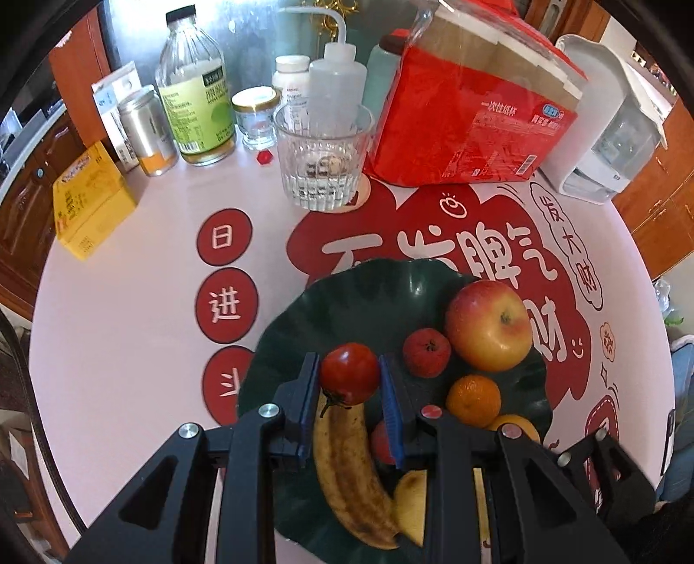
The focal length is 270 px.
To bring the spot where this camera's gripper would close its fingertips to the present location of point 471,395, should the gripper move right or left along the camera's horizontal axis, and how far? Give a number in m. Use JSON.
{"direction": "right", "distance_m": 0.082}

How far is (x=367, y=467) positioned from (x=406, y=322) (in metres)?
0.11

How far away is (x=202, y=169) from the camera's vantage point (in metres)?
0.26

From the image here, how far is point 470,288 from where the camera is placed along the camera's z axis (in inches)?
6.65

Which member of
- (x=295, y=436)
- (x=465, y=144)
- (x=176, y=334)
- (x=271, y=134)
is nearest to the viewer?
(x=295, y=436)

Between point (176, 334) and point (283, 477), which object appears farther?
point (176, 334)

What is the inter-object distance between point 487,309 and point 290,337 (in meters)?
0.13

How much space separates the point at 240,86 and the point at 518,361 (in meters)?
0.40

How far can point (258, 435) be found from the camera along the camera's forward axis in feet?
0.20

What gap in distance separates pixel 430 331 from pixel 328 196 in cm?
14.8

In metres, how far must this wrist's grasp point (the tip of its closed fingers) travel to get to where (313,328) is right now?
0.05

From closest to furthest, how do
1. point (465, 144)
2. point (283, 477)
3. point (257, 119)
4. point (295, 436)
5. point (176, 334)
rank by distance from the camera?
1. point (295, 436)
2. point (283, 477)
3. point (176, 334)
4. point (465, 144)
5. point (257, 119)

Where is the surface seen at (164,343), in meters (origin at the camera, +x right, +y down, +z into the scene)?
(-0.147, 0.040, 0.178)

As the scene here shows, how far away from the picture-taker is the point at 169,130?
8.58 inches

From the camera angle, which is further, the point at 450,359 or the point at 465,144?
the point at 465,144

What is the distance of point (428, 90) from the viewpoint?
0.16 m

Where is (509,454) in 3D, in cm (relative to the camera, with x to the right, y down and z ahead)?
(4.3, 4.2, 5.1)

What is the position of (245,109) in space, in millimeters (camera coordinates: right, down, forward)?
(-107, -198, 221)

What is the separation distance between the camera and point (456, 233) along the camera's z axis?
0.25 m

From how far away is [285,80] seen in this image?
0.22 m

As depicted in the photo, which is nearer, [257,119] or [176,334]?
[176,334]

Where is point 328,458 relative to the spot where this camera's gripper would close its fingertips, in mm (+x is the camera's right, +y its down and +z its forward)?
(-10, 59, 1)

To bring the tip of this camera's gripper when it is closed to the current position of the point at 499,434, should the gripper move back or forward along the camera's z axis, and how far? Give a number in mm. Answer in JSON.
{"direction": "back", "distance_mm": 70}

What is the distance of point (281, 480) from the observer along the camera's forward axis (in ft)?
0.45

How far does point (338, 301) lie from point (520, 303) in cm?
13.0

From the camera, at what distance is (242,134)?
0.908 ft
